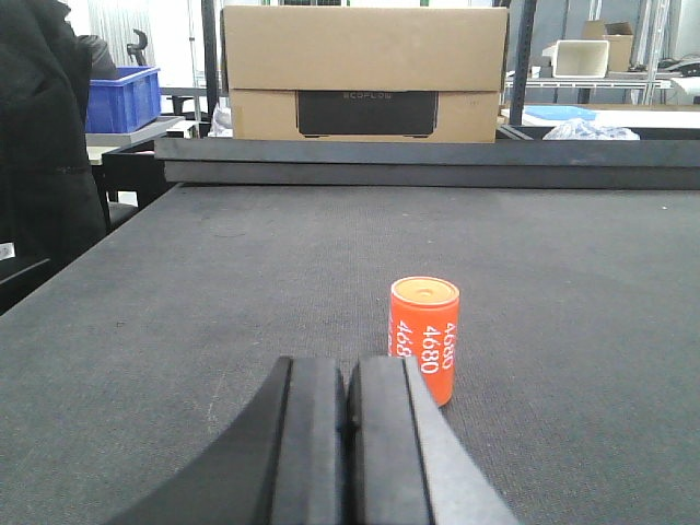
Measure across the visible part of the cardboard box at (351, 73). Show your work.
Actual span ≈ 46.7 cm
Edges: (224, 73), (503, 75)
Span in pixels = √((503 − 224)² + (75 − 73)²) = 279 px
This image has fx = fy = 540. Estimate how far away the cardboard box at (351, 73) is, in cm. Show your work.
Distance = focal length × actual span ÷ span in pixels = 540 × 46.7 ÷ 279 = 90.4 cm
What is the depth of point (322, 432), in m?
0.083
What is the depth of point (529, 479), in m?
0.307
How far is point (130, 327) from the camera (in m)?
0.469
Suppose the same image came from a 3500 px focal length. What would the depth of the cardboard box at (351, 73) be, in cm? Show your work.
Distance = focal length × actual span ÷ span in pixels = 3500 × 46.7 ÷ 279 = 585.8 cm
